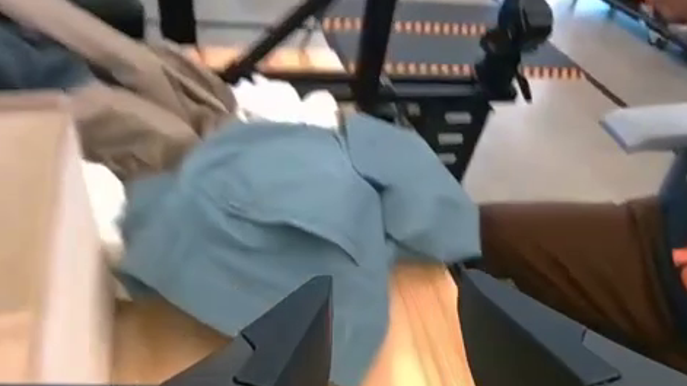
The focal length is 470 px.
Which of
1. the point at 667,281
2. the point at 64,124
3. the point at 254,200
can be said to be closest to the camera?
the point at 64,124

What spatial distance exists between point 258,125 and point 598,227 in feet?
2.035

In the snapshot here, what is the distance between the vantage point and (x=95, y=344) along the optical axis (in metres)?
0.336

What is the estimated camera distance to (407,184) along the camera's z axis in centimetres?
53.9

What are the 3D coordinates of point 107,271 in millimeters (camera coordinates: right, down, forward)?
(-205, 69, 408)

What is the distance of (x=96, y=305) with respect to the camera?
351 millimetres

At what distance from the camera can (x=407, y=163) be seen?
1.822 feet

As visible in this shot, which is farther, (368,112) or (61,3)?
(368,112)

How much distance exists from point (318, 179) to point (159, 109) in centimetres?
18.7

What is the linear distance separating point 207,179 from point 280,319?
376 millimetres

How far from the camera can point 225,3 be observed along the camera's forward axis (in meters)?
2.745

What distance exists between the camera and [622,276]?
0.753 metres

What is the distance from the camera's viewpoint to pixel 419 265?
0.531 metres

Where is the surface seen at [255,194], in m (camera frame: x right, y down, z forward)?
(-0.082, 0.002, 0.444)

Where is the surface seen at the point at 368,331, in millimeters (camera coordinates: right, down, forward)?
(22, 123, 415)

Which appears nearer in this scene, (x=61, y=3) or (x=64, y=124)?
(x=64, y=124)

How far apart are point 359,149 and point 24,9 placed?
1.231 feet

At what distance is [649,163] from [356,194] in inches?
89.65

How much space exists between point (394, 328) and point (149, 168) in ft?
0.983

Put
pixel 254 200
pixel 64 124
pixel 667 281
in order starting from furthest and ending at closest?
pixel 667 281 → pixel 254 200 → pixel 64 124

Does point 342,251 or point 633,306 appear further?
point 633,306

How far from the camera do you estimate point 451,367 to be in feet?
1.458

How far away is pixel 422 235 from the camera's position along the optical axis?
49.9cm
